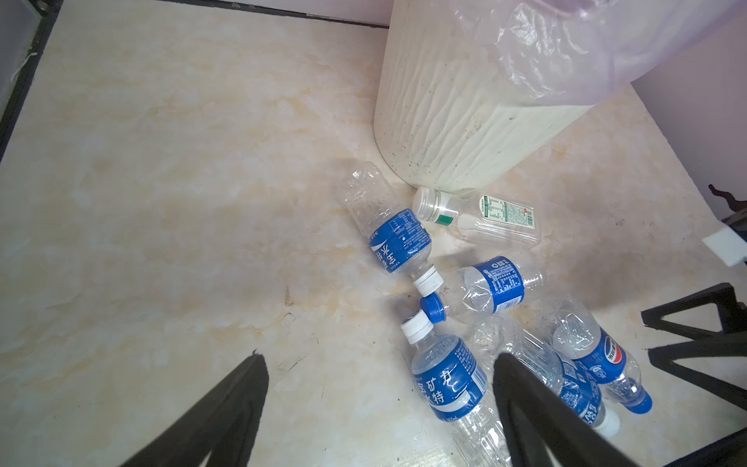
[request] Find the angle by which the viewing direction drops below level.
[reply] 66°
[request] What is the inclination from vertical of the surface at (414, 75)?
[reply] 5°
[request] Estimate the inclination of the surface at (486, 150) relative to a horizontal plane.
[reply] 84°
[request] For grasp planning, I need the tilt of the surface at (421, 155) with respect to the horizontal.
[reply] 85°
